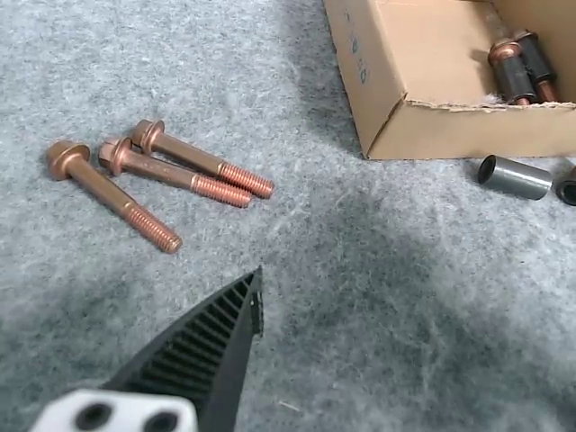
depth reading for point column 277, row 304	18.7 cm
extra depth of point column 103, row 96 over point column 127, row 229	3.5 cm
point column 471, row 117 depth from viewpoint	20.5 cm
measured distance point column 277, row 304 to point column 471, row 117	13.4 cm
